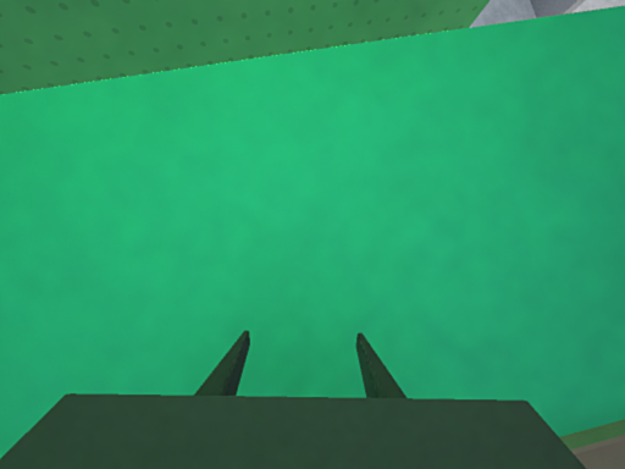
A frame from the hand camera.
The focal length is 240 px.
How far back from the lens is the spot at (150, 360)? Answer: 5.6 inches
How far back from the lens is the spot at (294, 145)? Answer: 6.7 inches
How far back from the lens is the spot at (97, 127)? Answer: 6.2 inches
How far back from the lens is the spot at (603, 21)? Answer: 8.5 inches
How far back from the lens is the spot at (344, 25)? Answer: 14.1 inches
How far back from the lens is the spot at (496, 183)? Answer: 7.3 inches
